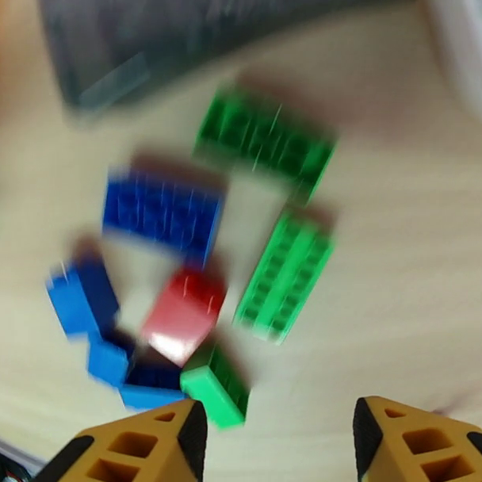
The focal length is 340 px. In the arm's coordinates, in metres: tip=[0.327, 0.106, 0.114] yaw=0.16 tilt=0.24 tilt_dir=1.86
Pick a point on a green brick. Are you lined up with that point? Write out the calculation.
Green brick: at (296, 253)
Where the gripper would land: (284, 303)
Gap right in the image: about 0.006 m
Gap up in the image: about 0.027 m
Image right, in the arm's axes = (cos(yaw), sin(yaw)) = (cos(0.16), sin(0.16)) = (0.987, 0.159)
Image up, in the arm's axes = (-sin(yaw), cos(yaw)) = (-0.159, 0.987)
Move = gap right * image right + gap up * image up = 0.006 * (0.987, 0.159) + 0.027 * (-0.159, 0.987) = (0.002, 0.028) m
Target = tip + move = (0.327, 0.106) + (0.002, 0.028) = (0.329, 0.134) m
Length of the move = sqrt(0.002^2 + 0.028^2) = 0.028 m
Lined up (within 0.02 m)? 0.028 >= 0.02, so no
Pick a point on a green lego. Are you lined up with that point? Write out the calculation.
Green lego: at (252, 131)
Where the gripper would land: (284, 303)
Gap right in the image: about -0.014 m
Gap up in the image: about 0.087 m
Image right, in the arm's axes = (cos(yaw), sin(yaw)) = (cos(0.16), sin(0.16)) = (0.987, 0.159)
Image up, in the arm's axes = (-sin(yaw), cos(yaw)) = (-0.159, 0.987)
Move = gap right * image right + gap up * image up = -0.014 * (0.987, 0.159) + 0.087 * (-0.159, 0.987) = (-0.028, 0.084) m
Target = tip + move = (0.327, 0.106) + (-0.028, 0.084) = (0.299, 0.190) m
Length of the move = sqrt((-0.028)^2 + 0.084^2) = 0.089 m
Lined up (within 0.02 m)? 0.089 >= 0.02, so no
